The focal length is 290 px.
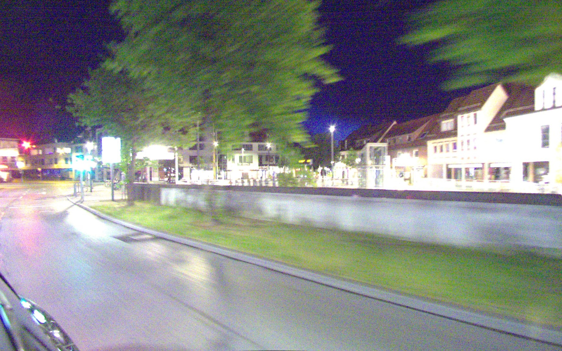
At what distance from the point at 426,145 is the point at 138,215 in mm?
42047

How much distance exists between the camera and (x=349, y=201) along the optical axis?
702cm

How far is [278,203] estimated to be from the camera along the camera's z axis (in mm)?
8530

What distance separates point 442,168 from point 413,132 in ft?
23.7

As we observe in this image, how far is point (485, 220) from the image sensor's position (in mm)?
5289

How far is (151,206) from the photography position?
454 inches

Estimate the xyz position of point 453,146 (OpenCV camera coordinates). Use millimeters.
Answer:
(22700, -3528, 37458)

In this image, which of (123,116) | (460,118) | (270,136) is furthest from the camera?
(460,118)

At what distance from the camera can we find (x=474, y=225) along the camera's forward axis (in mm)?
5398

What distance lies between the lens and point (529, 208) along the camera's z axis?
4.91 meters

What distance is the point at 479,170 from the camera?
122 feet

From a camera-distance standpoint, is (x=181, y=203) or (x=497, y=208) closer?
(x=497, y=208)

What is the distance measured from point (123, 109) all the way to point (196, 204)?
6267 mm

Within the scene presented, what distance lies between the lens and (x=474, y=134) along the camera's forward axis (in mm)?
33337

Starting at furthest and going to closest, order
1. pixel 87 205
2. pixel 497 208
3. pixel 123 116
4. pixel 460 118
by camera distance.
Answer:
pixel 460 118, pixel 123 116, pixel 87 205, pixel 497 208

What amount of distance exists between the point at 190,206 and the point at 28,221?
4.95 m

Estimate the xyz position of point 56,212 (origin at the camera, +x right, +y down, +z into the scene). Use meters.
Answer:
(-8.78, 1.46, 11.63)

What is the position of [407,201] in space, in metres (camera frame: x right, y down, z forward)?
(2.73, 0.55, 6.12)

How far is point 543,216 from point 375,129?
57.6 metres

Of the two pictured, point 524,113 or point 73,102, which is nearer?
point 73,102

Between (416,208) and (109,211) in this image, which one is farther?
(109,211)

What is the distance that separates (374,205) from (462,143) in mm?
35637

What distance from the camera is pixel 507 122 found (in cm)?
3004
